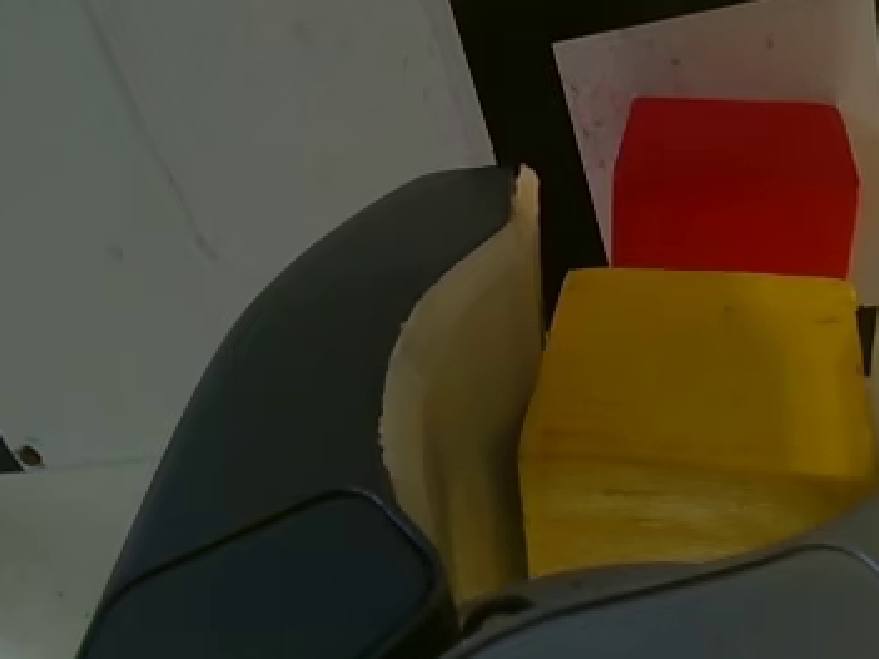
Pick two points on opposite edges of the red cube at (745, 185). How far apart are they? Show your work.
True span: about 4.0 cm
Edge pixels: (613, 177), (858, 192)
Span in pixels = sqrt((858 - 613)^2 + (192 - 177)^2) = 245 px
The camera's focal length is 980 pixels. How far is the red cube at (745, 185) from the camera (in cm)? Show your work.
Distance = focal length * true span / span in pixels = 980 * 4.0 / 245 = 16.0 cm
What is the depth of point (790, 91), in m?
0.19
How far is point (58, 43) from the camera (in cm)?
21.5
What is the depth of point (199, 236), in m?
0.23
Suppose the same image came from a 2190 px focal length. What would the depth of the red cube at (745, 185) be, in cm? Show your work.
Distance = focal length * true span / span in pixels = 2190 * 4.0 / 245 = 35.8 cm
